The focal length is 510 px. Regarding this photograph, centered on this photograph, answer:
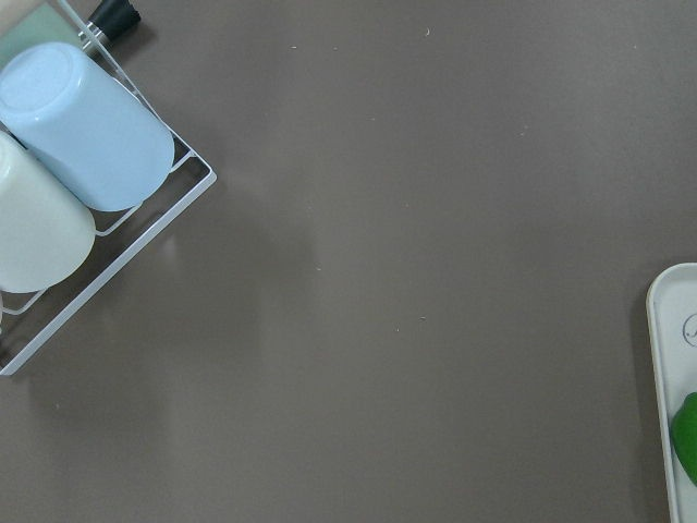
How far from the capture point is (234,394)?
382mm

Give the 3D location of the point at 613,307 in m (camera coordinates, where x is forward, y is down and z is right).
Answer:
(0.390, 0.033, 0.204)

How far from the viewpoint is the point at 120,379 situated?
1.271 feet

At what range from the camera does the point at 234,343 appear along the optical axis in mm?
391

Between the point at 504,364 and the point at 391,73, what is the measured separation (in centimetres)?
26.2

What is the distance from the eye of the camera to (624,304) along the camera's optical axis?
0.390m

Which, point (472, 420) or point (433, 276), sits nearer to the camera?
point (472, 420)

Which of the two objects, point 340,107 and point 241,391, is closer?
point 241,391

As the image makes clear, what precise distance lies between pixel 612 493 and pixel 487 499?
8.9 cm

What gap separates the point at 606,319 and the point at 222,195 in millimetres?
319

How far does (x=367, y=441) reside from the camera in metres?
0.372

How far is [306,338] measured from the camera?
391 millimetres

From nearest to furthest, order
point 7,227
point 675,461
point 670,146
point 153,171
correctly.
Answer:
1. point 7,227
2. point 153,171
3. point 675,461
4. point 670,146

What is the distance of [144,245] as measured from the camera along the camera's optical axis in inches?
16.16

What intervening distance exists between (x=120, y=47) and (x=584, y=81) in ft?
1.347

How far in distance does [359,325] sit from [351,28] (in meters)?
0.265

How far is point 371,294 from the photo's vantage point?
1.303 ft

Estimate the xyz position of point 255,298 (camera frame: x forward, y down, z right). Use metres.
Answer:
(0.399, 0.026, -0.074)

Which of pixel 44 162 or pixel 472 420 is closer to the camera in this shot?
pixel 44 162

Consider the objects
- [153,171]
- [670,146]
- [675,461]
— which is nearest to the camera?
[153,171]

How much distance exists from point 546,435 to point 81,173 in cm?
35.8

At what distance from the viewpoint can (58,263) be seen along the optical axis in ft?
1.023

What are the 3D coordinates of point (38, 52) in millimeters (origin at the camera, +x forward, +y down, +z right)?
(276, -116, -170)
